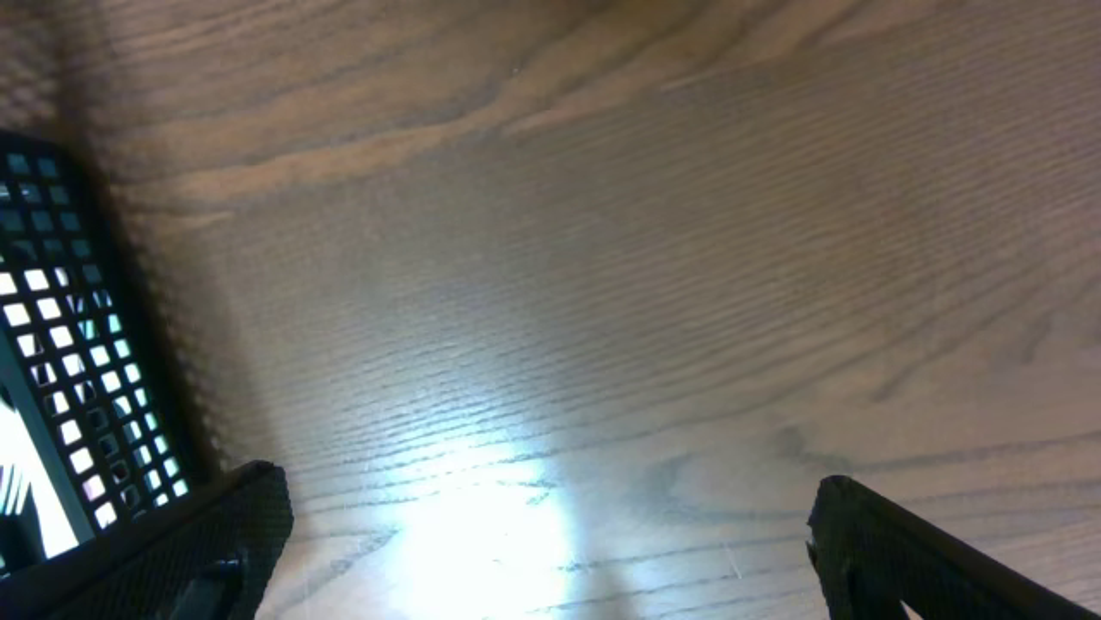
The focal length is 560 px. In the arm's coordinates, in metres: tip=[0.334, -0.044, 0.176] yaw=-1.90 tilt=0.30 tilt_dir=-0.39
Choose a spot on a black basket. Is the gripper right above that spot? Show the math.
Black basket: pixel (86, 386)
Spot straight below the gripper: (540, 328)
Offset right in the picture ≈ -0.189 m
Offset up in the picture ≈ -0.017 m
Picture right, in the arm's axes = (cos(yaw), sin(yaw)) = (cos(-1.90), sin(-1.90)) = (-0.323, -0.946)
Picture up, in the arm's axes = (-sin(yaw), cos(yaw)) = (0.946, -0.323)
Move = offset right × picture right + offset up × picture up = -0.189 × (-0.323, -0.946) + (-0.017) × (0.946, -0.323) = (0.045, 0.184) m
Goal = tip + move = (0.334, -0.044) + (0.045, 0.184) = (0.379, 0.140) m
Length of the move = √(0.045² + 0.184²) = 0.189 m
Lined up (within 0.02 m)? 0.189 ≥ 0.02, so no
